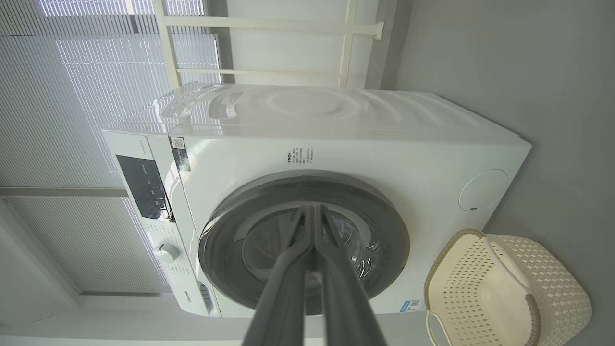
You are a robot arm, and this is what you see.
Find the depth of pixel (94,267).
1.57 m.

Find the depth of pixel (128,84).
1.06 m.

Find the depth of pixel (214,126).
0.43 m.

